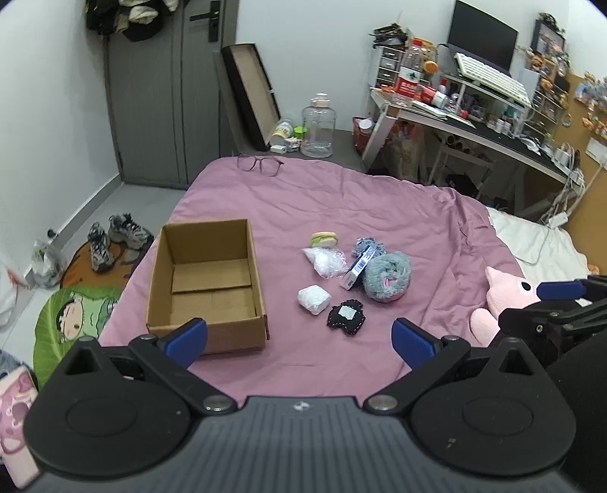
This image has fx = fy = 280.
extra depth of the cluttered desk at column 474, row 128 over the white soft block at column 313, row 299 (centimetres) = 32.1
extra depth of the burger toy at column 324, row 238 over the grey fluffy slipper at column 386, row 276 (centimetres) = 9.2
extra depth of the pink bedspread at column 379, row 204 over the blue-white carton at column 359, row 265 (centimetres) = 24.1
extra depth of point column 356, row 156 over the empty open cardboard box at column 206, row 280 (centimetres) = 54.2
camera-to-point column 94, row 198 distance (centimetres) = 128.6
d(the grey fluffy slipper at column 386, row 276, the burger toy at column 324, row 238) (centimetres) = 14.9
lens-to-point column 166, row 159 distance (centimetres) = 143.0
